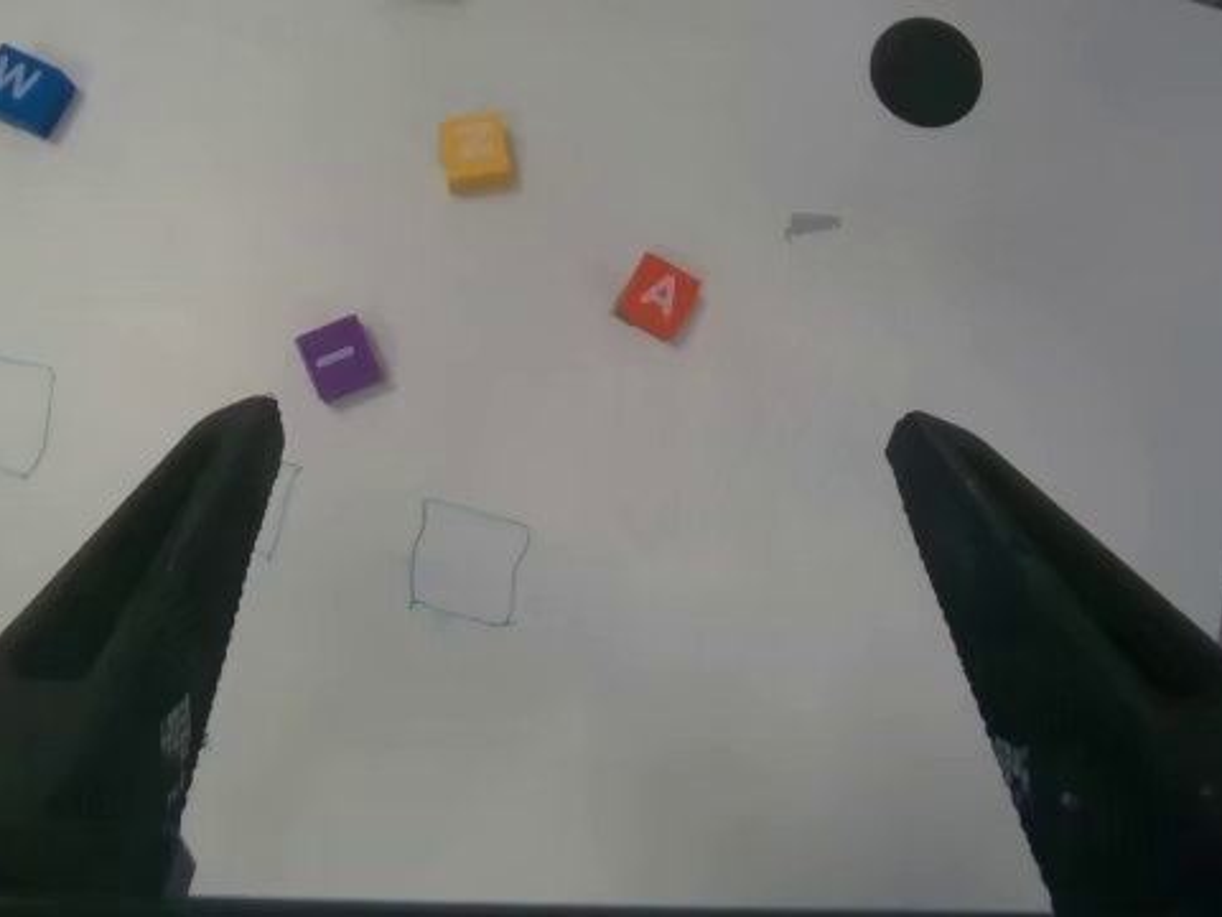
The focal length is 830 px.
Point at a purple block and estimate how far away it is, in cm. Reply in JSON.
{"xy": [342, 368], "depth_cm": 36.7}
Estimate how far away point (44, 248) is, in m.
0.378
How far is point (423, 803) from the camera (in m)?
0.367
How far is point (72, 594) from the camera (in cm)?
8.5
